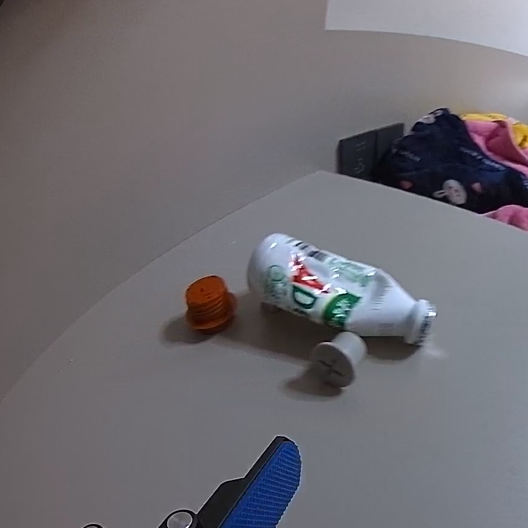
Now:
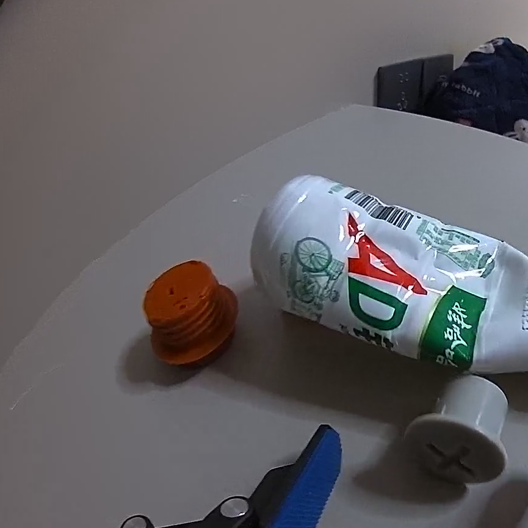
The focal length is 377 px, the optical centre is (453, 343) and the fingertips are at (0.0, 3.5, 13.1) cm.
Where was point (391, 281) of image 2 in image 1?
[312, 286]
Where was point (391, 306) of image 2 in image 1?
[310, 297]
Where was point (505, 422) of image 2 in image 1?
[365, 357]
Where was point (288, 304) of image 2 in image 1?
[263, 297]
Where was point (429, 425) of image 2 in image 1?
[319, 348]
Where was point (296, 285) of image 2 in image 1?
[267, 288]
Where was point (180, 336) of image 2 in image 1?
[204, 313]
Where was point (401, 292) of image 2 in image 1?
[316, 291]
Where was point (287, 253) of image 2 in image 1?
[264, 272]
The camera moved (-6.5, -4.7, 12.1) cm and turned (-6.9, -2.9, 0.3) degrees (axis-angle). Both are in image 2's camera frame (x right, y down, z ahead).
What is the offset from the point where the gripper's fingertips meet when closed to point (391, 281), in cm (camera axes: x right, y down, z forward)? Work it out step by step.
Match in image 1: (312, 286)
Lens distortion: too large to triangulate
Depth by eye: about 12.1 cm
Right of the camera = (x - centre x) * depth / focal length = (391 - 453) * 12.1 / 377 = -2.0 cm
Down from the camera = (y - centre y) * depth / focal length = (281 - 343) * 12.1 / 377 = -2.0 cm
From the fingertips = (right, down, depth) - fingertips = (-2.0, -2.0, 12.1) - (0.0, 3.5, 13.1) = (-2.0, -5.5, -1.0) cm
Would closing now pinch that exact spot? no
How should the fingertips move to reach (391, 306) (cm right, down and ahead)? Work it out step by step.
Match in image 1: (310, 297)
Lens distortion: too large to triangulate
Depth by eye: about 11.8 cm
Right of the camera = (x - centre x) * depth / focal length = (391 - 453) * 11.8 / 377 = -1.9 cm
Down from the camera = (y - centre y) * depth / focal length = (306 - 343) * 11.8 / 377 = -1.2 cm
From the fingertips = (right, down, depth) - fingertips = (-1.9, -1.2, 11.8) - (0.0, 3.5, 13.1) = (-1.9, -4.7, -1.3) cm
Would closing now pinch that exact spot? no
